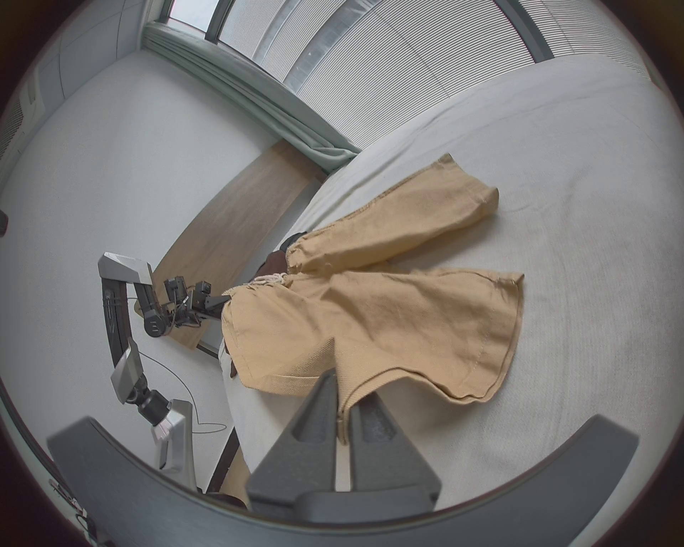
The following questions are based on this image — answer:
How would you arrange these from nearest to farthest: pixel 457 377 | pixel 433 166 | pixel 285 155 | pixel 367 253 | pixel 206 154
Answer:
pixel 457 377, pixel 367 253, pixel 433 166, pixel 206 154, pixel 285 155

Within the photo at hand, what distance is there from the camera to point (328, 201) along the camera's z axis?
2.575 feet

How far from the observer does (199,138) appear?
0.838 meters

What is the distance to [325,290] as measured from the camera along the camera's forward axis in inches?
11.46

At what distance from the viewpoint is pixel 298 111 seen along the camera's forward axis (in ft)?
3.068

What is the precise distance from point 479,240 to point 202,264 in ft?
3.599

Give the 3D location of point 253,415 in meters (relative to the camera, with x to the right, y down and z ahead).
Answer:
(-0.167, 0.270, 0.279)

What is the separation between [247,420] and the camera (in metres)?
0.284

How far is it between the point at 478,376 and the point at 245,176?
4.410ft

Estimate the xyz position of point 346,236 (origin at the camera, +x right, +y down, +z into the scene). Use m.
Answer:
(0.012, -0.079, 0.381)

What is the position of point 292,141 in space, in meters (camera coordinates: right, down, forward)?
(-0.332, -0.915, 1.079)

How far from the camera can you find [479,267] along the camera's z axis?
154 millimetres

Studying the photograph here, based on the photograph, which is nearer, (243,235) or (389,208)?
(389,208)

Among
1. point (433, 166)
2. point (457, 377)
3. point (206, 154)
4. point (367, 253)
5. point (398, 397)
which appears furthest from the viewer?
point (206, 154)

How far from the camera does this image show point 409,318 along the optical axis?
6.56 inches

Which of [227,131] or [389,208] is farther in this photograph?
[227,131]

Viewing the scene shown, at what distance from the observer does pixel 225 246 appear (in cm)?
90.8

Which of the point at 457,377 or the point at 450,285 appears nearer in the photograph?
the point at 457,377

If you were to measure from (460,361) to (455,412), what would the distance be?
4.1 cm

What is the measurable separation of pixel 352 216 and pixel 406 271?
0.794 ft

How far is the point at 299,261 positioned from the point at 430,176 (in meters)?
0.325

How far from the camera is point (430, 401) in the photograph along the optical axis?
0.123 m

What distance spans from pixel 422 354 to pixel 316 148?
1.361 meters
